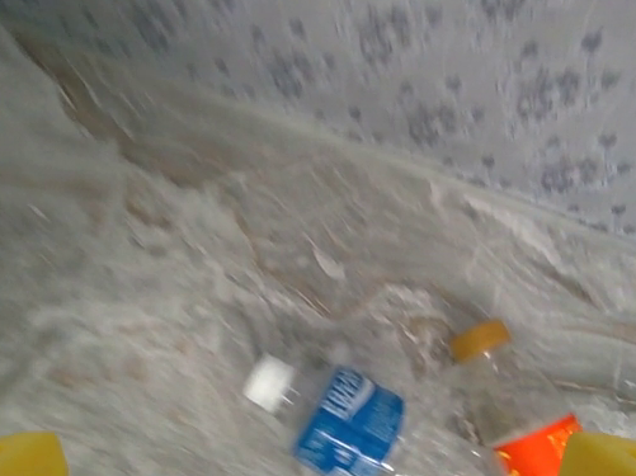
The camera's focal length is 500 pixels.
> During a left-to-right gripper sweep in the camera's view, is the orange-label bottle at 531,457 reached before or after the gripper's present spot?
after
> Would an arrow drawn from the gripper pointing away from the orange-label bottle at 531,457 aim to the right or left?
left
